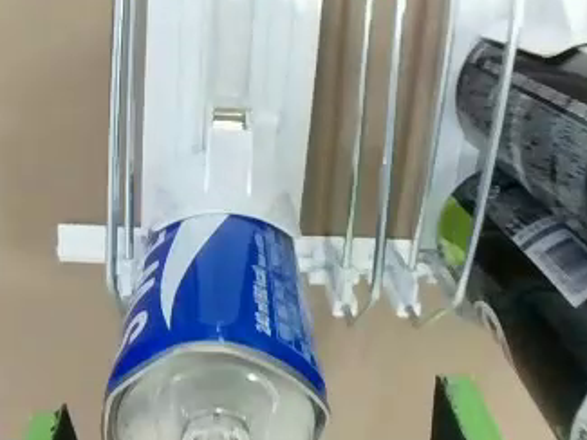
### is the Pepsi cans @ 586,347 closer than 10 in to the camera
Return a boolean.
True

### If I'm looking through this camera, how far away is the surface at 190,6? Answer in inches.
9.2 in

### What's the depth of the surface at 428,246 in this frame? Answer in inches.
11.0 in

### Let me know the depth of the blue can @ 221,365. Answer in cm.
13.3 cm

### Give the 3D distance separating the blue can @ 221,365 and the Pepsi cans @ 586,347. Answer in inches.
3.8 in

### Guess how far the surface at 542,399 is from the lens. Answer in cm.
17.7 cm

